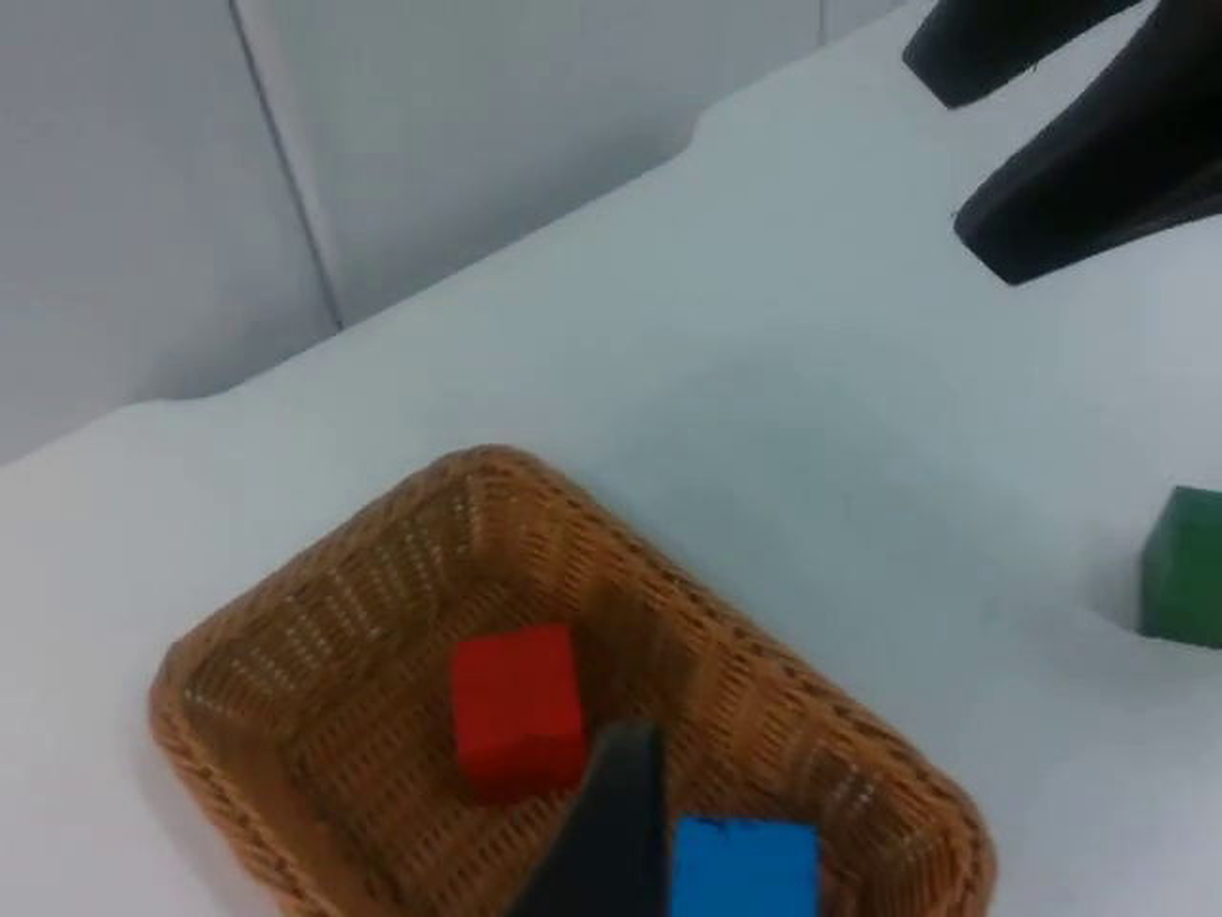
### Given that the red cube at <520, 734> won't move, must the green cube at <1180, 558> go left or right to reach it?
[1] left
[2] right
1

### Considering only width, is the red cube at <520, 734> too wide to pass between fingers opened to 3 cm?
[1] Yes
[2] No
1

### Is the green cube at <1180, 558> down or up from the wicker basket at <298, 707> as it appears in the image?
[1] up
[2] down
1

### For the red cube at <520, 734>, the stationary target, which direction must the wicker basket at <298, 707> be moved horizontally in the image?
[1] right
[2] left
1

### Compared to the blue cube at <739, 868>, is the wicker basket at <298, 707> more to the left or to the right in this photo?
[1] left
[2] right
1

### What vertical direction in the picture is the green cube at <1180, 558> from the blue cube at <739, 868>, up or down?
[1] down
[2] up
2

